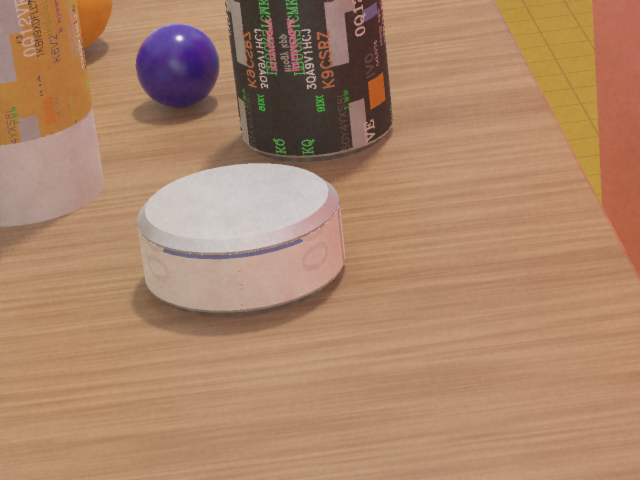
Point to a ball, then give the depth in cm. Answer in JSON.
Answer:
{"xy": [177, 65], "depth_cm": 106.3}

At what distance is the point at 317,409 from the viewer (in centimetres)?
78.9

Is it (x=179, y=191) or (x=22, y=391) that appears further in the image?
(x=179, y=191)

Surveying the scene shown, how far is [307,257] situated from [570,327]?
11.1 cm

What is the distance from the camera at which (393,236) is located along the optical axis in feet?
3.022

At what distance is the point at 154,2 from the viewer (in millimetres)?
1252

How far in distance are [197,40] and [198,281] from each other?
0.242 metres

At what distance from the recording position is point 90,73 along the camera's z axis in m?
1.151

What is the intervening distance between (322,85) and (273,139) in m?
0.038

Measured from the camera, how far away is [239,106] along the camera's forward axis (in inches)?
40.11

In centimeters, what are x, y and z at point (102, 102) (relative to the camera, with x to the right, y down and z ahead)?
(-11.3, -7.2, 110.8)

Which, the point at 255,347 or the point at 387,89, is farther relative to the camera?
the point at 387,89

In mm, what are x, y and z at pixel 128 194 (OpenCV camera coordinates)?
(-90, -21, 993)

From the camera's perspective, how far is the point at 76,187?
0.979 metres

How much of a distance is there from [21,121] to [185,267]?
14.0cm

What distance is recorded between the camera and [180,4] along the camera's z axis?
1244 mm

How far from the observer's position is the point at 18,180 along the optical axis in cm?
96.4
